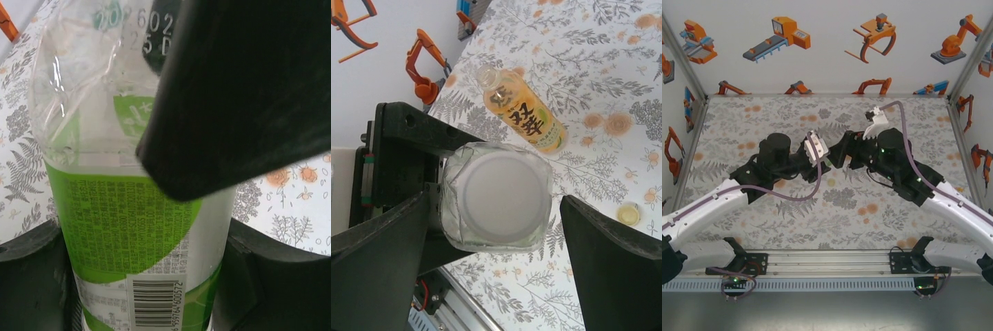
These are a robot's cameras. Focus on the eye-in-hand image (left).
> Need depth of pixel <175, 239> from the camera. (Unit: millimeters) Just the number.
69
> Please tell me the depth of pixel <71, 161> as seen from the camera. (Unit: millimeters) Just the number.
58
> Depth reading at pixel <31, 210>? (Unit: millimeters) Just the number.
411
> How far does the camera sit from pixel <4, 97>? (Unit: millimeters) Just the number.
506
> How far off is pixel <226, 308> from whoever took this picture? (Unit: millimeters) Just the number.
90
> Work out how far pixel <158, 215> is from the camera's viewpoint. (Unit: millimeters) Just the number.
64
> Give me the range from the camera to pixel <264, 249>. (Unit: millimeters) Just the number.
77
